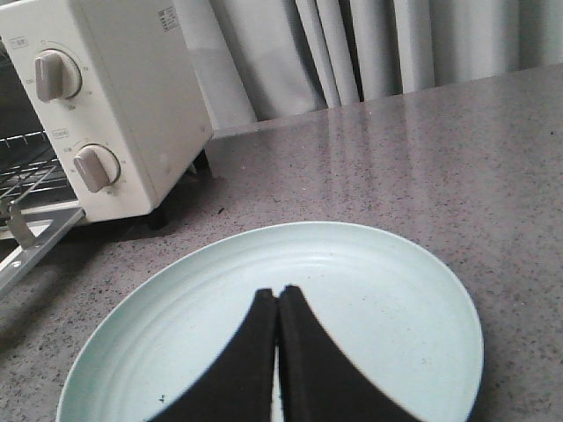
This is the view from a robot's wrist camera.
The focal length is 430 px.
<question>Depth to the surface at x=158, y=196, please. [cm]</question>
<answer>Looks like 39.1 cm.</answer>
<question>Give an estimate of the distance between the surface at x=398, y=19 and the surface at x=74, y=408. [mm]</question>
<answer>Roughly 602 mm.</answer>
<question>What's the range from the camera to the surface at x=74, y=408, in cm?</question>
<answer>That's 20.6 cm.</answer>
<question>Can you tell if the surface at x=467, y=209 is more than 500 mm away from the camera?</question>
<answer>No.</answer>
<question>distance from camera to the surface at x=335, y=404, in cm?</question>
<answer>That's 6.4 cm.</answer>
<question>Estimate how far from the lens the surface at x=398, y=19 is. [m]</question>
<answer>The depth is 0.616 m.</answer>
